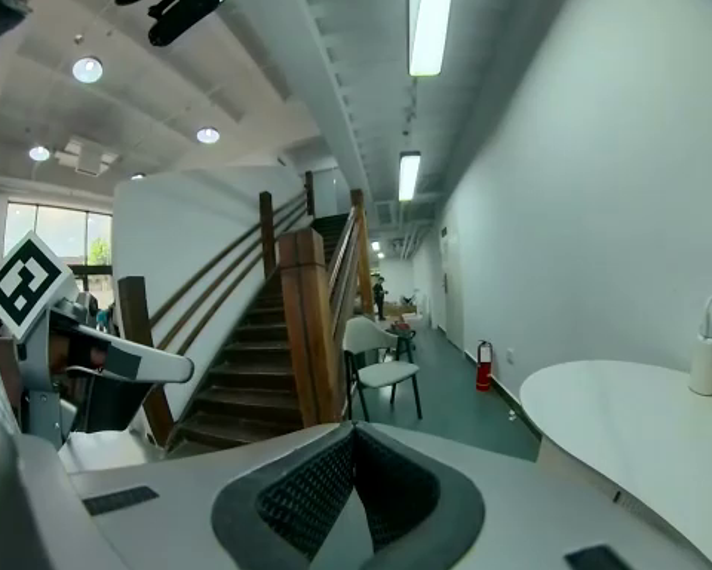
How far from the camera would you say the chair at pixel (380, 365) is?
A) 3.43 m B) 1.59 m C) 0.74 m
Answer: B)
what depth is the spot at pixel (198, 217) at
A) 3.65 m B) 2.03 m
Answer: B)
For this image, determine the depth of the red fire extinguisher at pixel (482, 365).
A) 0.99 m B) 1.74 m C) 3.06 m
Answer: B)
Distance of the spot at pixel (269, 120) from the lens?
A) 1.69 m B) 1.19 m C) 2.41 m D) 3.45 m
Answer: D)
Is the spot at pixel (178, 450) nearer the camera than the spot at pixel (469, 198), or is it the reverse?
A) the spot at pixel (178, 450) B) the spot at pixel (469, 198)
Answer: A)
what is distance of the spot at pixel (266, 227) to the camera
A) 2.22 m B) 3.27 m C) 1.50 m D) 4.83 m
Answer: B)
